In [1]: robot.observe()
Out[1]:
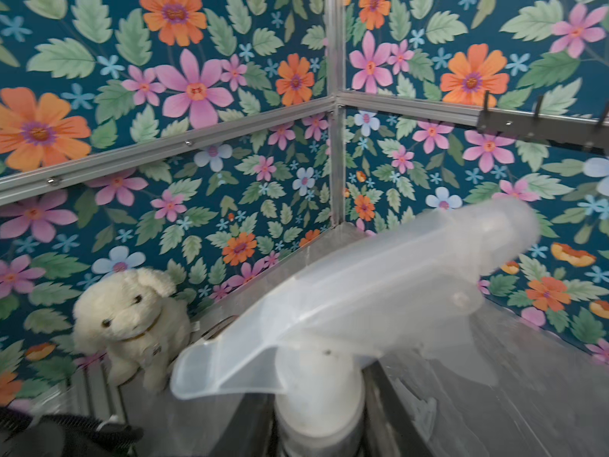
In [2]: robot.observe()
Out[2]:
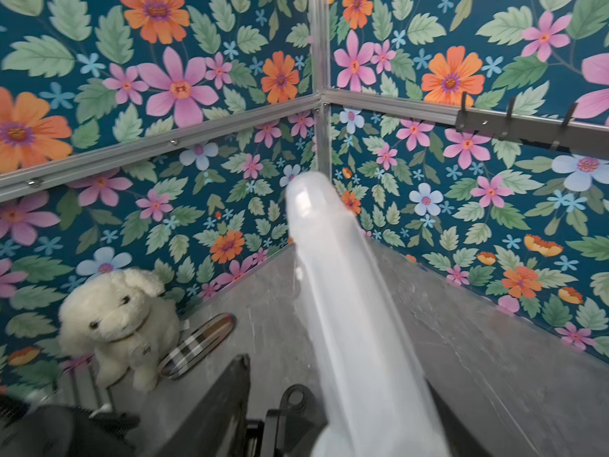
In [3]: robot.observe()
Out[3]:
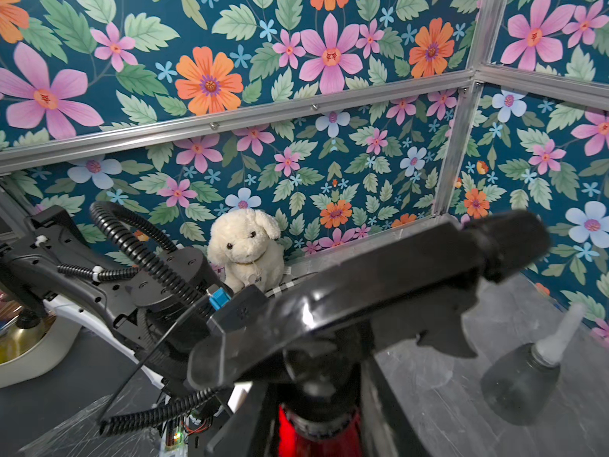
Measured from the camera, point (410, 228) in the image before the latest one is 28.3 inches away.
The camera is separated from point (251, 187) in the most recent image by 24.6 inches.
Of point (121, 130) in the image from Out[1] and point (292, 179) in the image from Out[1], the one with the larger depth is point (292, 179) in the image from Out[1].
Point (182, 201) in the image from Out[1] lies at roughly 22.7 inches from the camera.
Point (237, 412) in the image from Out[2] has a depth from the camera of 3.4 inches.
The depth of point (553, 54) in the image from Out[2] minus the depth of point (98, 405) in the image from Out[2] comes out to -5.7 inches.
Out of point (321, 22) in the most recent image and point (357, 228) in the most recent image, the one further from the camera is point (357, 228) in the most recent image.
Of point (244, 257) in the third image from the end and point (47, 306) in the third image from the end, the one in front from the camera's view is point (47, 306) in the third image from the end.
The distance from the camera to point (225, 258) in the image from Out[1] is 27.9 inches.
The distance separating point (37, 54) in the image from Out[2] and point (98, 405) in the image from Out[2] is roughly 22.3 inches.
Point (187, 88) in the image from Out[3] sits 18.5 inches from the camera.
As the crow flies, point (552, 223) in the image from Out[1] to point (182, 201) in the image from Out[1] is 29.4 inches.
